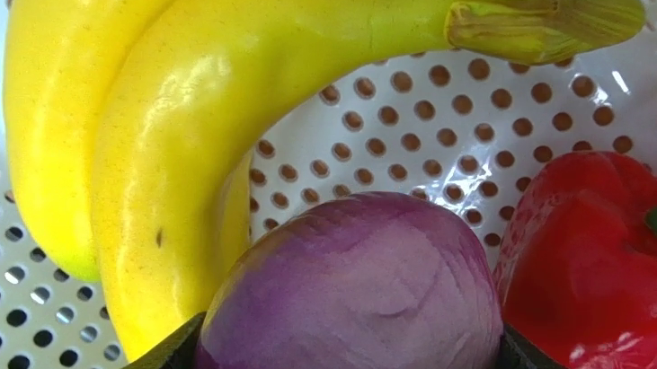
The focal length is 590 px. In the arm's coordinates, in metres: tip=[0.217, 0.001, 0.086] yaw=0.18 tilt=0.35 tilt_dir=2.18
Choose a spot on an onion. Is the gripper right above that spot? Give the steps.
Onion: at (351, 358)
Where the gripper would land: (351, 330)
Gap right in the image ≈ 0.006 m
Gap up in the image ≈ 0.023 m (measured in the arm's xy plane; from this camera angle, the point appears below the landing spot)
Image right, in the arm's axes = (cos(yaw), sin(yaw)) = (cos(0.18), sin(0.18)) = (0.984, 0.179)
Image up, in the arm's axes = (-sin(yaw), cos(yaw)) = (-0.179, 0.984)
Move = gap right × image right + gap up × image up = 0.006 × (0.984, 0.179) + 0.023 × (-0.179, 0.984) = (0.002, 0.024) m
New position = tip + move = (0.217, 0.001) + (0.002, 0.024) = (0.219, 0.025) m
Distance to move = √(0.002² + 0.024²) = 0.024 m
Lined up (within 0.02 m)? 0.024 ≥ 0.02, so no
